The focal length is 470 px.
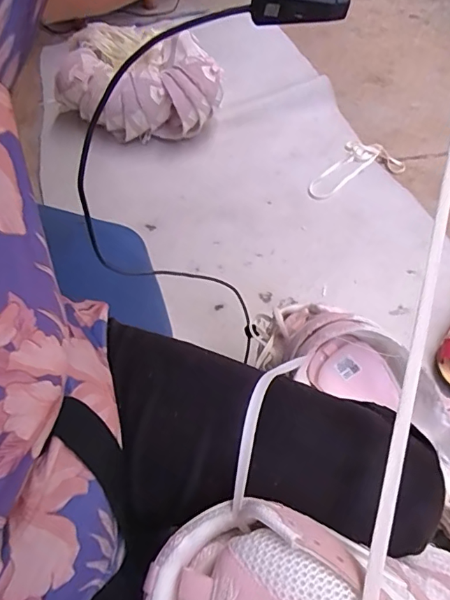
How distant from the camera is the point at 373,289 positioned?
0.937 m

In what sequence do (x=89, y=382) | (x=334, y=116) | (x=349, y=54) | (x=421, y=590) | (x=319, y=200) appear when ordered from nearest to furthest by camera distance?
(x=421, y=590)
(x=89, y=382)
(x=319, y=200)
(x=334, y=116)
(x=349, y=54)

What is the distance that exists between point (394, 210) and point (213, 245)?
1.341 ft

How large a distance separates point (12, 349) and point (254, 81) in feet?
4.253

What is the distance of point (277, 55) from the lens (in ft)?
4.517

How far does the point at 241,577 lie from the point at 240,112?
3.933 feet

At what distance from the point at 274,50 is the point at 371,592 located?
4.721ft

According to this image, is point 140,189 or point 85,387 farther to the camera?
point 140,189

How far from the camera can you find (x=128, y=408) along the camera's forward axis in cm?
36.0

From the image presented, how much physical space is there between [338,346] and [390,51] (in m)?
1.224

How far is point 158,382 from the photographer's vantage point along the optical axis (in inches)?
14.53

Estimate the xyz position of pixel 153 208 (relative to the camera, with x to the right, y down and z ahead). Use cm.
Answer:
(-17.0, -21.7, 112.0)

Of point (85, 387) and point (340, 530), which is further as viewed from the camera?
point (85, 387)

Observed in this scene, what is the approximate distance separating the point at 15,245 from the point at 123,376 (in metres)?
0.164

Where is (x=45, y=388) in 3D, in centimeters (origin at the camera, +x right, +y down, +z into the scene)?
(-9.8, 4.8, 25.5)

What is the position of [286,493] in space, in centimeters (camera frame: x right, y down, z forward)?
(4.0, 12.6, 30.7)

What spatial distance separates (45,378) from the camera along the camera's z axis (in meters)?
0.254

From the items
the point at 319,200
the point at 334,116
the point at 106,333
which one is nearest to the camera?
the point at 106,333

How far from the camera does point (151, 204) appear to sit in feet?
3.714

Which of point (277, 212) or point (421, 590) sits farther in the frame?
point (277, 212)

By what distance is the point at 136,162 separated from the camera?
121.5 cm

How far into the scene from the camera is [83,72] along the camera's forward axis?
44.18 inches

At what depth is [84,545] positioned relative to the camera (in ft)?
0.994
